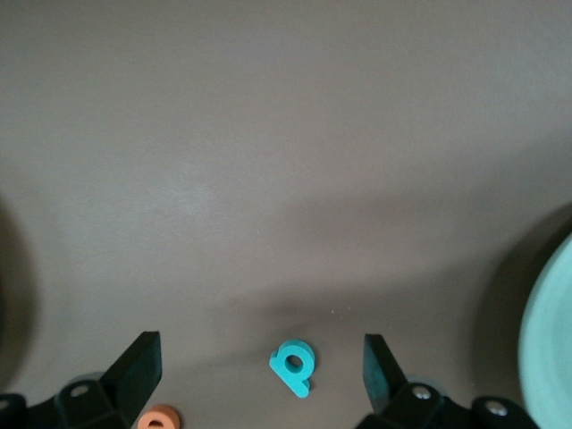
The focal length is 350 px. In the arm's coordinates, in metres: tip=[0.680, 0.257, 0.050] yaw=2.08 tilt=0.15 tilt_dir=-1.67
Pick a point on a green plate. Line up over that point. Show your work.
Green plate: at (550, 344)
Going straight down, the gripper lands at: (280, 308)
Error right in the picture ≈ 0.151 m
Error up in the picture ≈ -0.014 m
Picture right, in the arm's axes = (cos(yaw), sin(yaw)) = (cos(2.08), sin(2.08)) = (-0.487, 0.873)
Picture up, in the arm's axes = (-sin(yaw), cos(yaw)) = (-0.873, -0.487)
Move = error right × picture right + error up × picture up = 0.151 × (-0.487, 0.873) + (-0.014) × (-0.873, -0.487) = (-0.061, 0.139) m
New position = tip + move = (0.680, 0.257) + (-0.061, 0.139) = (0.619, 0.396) m
Length of the move = √((-0.061)² + 0.139²) = 0.152 m
Lined up to begin with (within 0.02 m)? 0.152 ≥ 0.02, so no
